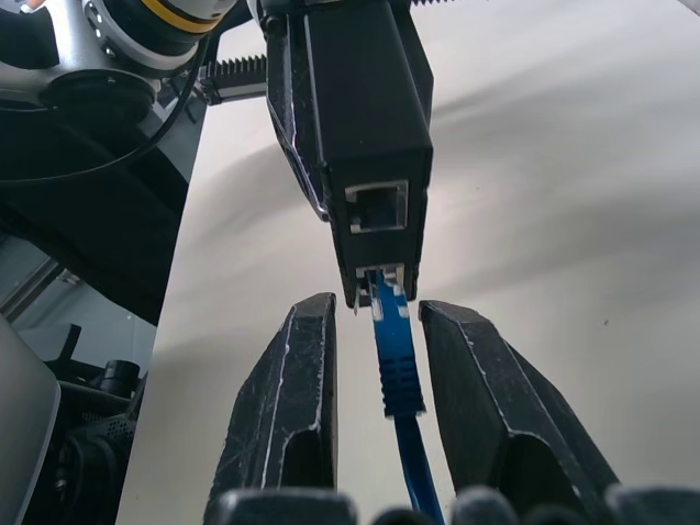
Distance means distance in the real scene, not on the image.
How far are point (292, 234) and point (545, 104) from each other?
17.7 centimetres

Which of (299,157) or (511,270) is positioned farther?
(511,270)

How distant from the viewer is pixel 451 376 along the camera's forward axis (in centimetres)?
8.2

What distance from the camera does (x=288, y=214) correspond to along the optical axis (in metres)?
0.301

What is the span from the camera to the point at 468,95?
0.298 meters

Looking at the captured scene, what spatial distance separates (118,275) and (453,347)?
89.4 centimetres

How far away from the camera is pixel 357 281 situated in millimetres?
104

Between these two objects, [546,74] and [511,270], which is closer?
[511,270]

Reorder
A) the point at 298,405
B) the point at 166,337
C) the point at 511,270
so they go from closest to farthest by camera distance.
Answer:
1. the point at 298,405
2. the point at 511,270
3. the point at 166,337

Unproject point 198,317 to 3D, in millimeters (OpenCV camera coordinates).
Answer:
(-97, 35, 275)

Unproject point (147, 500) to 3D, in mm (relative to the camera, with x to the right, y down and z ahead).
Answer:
(-104, 122, 219)

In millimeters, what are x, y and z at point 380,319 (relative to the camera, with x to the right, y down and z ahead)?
(7, 13, 97)

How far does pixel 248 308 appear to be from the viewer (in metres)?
0.265

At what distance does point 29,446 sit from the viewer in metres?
0.243

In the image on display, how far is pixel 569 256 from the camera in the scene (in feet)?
0.660

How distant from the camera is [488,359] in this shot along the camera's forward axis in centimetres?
7.0

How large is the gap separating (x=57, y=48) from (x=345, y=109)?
9.27 inches

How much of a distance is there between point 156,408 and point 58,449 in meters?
0.096

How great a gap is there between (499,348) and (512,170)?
0.641 feet

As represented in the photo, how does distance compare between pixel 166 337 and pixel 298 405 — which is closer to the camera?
pixel 298 405

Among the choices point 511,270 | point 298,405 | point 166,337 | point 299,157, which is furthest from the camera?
point 166,337

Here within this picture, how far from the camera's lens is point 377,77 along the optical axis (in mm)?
86

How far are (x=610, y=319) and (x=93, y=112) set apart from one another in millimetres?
295
